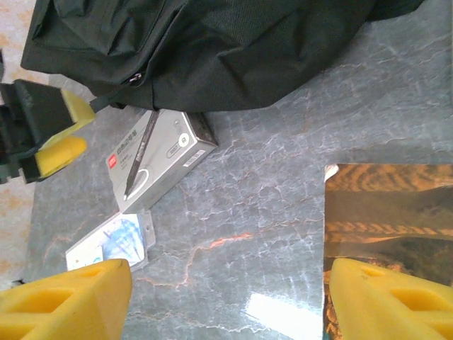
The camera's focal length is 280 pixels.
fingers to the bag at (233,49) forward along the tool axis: 14.7 cm
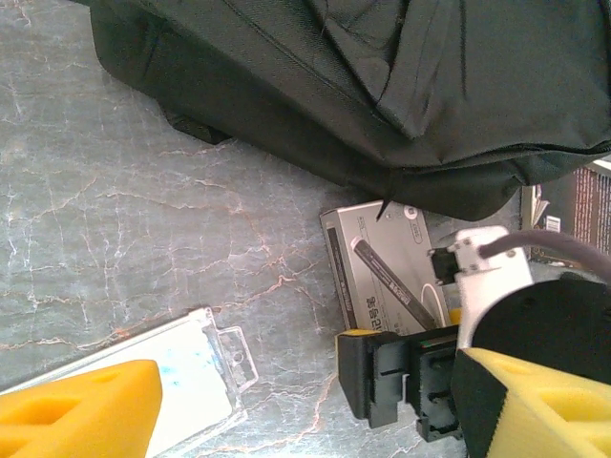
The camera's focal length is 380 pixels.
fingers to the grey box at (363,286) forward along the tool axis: 17.9 cm
